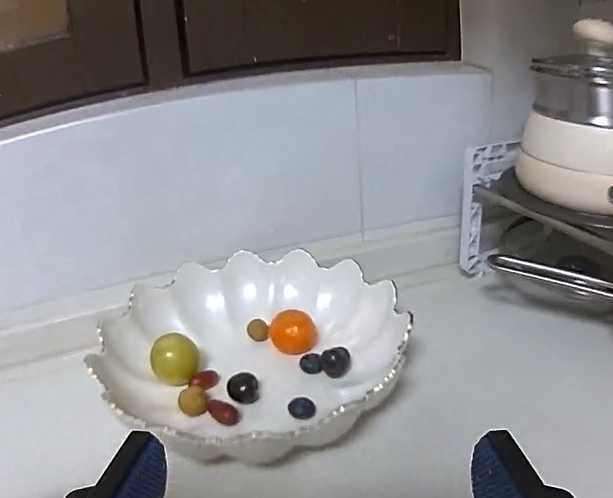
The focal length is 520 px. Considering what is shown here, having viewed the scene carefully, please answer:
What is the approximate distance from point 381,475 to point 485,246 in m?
0.34

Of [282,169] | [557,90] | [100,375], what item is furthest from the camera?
[282,169]

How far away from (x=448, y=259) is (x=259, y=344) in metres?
0.28

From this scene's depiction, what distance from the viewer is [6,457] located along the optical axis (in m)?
0.39

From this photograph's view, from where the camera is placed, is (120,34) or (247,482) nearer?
(247,482)

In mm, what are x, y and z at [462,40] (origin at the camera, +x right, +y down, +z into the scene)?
(203, -279, 629)

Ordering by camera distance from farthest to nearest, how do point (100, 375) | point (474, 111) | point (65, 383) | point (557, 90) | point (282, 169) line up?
point (474, 111), point (282, 169), point (65, 383), point (557, 90), point (100, 375)

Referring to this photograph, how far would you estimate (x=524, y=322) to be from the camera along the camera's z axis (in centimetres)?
52.1

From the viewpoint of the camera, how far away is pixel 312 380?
1.480ft

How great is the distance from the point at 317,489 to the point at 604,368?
0.30 m

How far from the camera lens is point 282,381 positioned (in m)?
0.46

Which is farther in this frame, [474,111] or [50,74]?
[474,111]

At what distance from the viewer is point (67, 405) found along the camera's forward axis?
1.483 feet

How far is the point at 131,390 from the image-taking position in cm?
42.3

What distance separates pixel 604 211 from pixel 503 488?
1.395 feet

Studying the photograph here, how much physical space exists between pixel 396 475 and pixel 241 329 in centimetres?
23.8

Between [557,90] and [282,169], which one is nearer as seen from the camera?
[557,90]

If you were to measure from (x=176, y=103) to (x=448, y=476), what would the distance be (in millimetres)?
419

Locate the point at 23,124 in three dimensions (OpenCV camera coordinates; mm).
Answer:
(-305, -140, 493)

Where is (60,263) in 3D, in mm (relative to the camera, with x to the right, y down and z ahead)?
(-264, 11, 514)

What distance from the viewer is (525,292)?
0.58m

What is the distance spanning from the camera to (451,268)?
25.53 inches

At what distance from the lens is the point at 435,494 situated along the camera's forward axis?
13.13 inches
